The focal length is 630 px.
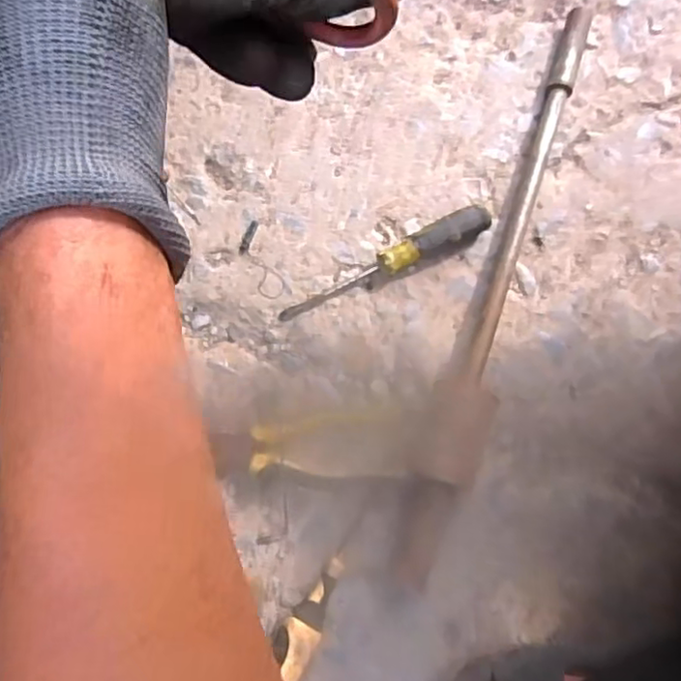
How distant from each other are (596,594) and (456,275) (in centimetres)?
28.4

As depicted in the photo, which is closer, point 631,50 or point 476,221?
point 476,221

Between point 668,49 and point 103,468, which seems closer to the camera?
point 103,468

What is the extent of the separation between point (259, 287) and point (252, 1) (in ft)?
1.197

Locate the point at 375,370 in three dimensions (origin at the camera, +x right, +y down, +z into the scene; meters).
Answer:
(0.027, 0.026, 0.550)

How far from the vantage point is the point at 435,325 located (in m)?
0.570

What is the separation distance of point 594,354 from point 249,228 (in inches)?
12.58

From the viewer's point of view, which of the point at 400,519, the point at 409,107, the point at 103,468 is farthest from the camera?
the point at 409,107

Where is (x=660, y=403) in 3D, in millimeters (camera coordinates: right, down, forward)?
(260, 52, 570)

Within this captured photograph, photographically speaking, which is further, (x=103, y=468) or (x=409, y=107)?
(x=409, y=107)

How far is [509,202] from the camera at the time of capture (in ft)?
1.946

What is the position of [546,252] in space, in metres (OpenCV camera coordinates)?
(0.179, -0.079, 0.597)

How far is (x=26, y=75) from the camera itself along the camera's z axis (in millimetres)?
128

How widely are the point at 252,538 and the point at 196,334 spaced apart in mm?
179

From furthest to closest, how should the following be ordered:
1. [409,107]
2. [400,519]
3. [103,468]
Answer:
[409,107] → [400,519] → [103,468]

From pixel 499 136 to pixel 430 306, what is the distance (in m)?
0.177

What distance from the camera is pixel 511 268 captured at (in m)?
0.568

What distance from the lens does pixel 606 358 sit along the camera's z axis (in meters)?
0.581

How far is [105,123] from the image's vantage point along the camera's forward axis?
13.5 cm

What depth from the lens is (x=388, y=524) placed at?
0.528 metres

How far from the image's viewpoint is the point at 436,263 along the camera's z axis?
1.897ft

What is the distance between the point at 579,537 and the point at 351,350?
24.0cm

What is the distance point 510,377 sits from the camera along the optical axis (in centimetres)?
56.2
